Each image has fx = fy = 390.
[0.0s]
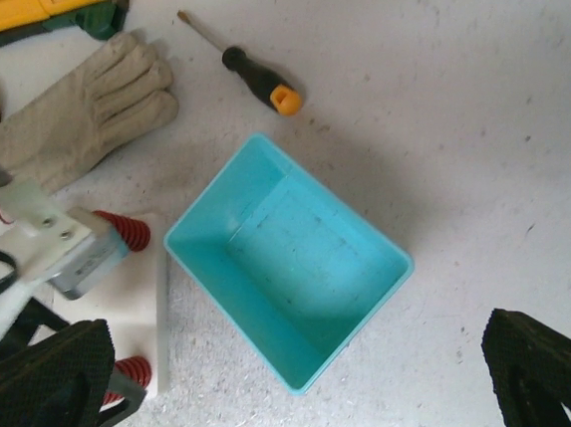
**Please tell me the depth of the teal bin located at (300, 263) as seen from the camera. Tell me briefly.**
It's 31.7cm away.

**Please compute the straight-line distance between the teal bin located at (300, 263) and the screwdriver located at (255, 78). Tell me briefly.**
About 16.6cm.

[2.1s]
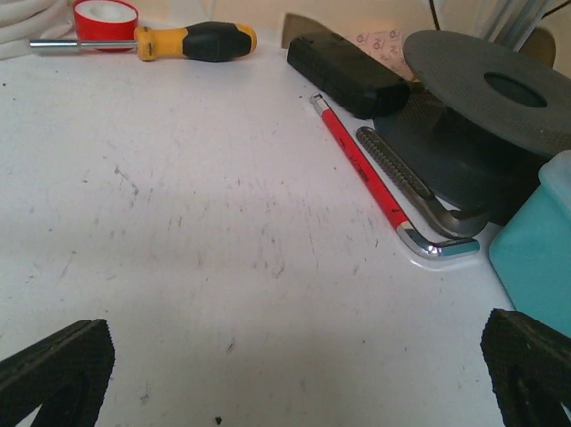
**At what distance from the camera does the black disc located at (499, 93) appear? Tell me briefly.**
The black disc located at (499, 93) sits about 29.9cm away.

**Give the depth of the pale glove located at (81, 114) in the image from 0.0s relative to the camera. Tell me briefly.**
Its depth is about 39.9cm.

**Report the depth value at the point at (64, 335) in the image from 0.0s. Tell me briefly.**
8.2cm, roughly.

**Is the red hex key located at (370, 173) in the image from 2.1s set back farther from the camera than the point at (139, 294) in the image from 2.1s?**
Yes

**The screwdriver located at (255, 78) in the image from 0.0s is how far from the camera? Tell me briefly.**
The camera is 34.0cm from the screwdriver located at (255, 78) in the image from 0.0s.

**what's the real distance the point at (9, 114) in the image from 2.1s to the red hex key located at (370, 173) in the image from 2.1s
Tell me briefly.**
Roughly 24.5cm in a straight line.

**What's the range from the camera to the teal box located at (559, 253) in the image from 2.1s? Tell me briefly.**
I'd say 20.9cm.

